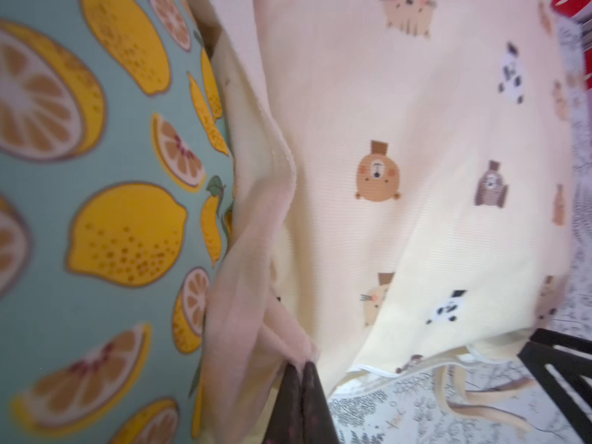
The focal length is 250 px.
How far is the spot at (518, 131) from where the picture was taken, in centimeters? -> Roughly 15.7 cm from the viewpoint.
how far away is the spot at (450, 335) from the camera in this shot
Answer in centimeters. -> That's 17.5 cm.
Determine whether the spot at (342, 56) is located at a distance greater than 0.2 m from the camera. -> No.
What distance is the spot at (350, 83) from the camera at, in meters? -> I'd say 0.120 m.
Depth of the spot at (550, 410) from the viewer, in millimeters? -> About 312 mm from the camera.
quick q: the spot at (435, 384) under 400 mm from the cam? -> Yes.
